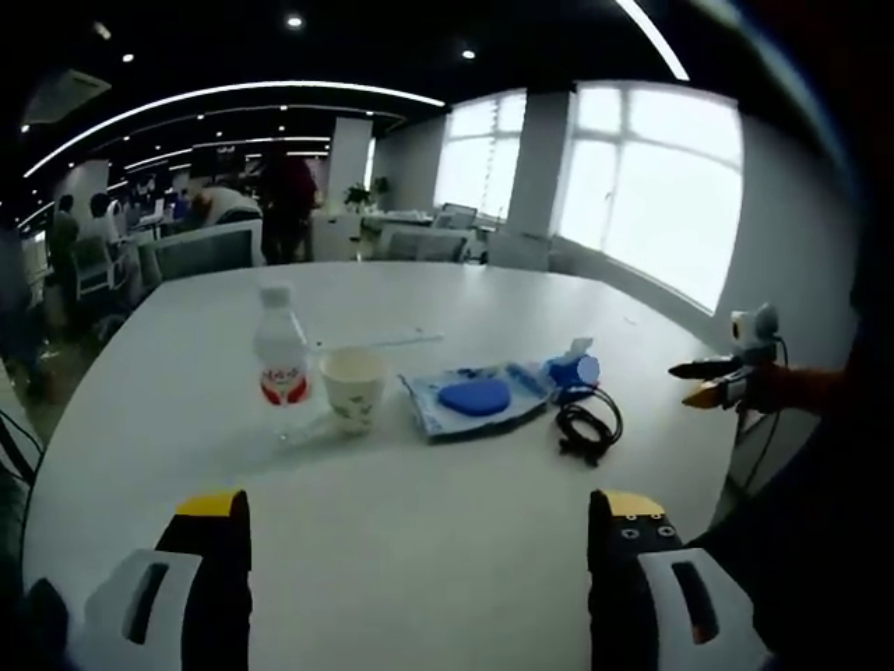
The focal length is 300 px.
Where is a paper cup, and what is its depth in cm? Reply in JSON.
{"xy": [352, 371], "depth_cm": 31.7}
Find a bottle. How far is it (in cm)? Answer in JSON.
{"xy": [281, 343], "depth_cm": 24.1}
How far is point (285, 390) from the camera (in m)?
0.26
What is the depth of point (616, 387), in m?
0.46
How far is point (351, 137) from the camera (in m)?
4.18
